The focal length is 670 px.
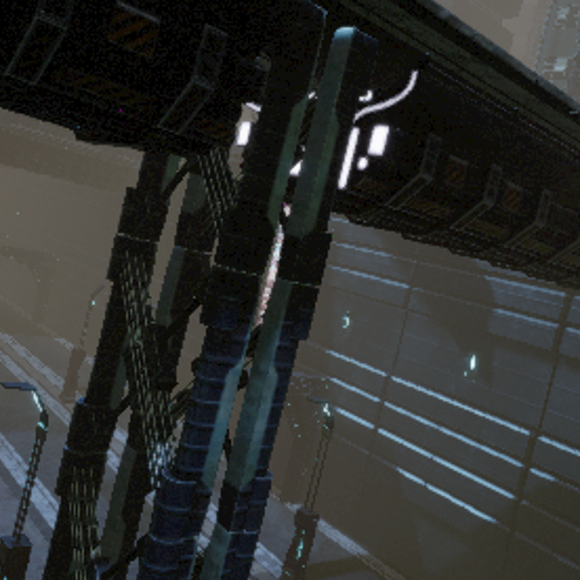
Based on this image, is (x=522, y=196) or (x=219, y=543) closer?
(x=219, y=543)

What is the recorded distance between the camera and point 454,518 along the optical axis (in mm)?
20284

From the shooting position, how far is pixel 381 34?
775 centimetres

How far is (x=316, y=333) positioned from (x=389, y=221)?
1753cm

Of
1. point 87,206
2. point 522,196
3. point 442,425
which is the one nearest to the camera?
point 522,196

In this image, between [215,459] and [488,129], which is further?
[488,129]

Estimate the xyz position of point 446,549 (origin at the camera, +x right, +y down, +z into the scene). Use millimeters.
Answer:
(4938, 8039, 20610)

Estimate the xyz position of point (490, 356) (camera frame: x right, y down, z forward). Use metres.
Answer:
(6.29, 2.04, 20.34)

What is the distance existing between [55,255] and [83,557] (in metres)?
42.8

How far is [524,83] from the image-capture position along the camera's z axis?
7.96 m

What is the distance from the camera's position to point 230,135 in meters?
6.89

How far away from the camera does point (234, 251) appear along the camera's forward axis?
7.26 m

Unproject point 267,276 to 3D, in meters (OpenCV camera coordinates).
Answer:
(-0.83, -0.64, 30.05)

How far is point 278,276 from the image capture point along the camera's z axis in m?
8.00

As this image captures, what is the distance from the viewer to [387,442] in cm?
2286

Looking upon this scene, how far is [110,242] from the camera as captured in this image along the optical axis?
143ft

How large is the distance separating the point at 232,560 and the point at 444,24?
6.50m

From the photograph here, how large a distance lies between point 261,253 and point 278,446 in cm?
2134

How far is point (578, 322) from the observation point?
707 inches

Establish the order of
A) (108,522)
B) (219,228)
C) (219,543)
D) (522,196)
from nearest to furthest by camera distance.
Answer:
(219,228), (219,543), (522,196), (108,522)

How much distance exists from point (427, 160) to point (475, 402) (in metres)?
14.1

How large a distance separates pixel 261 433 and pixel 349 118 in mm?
3838
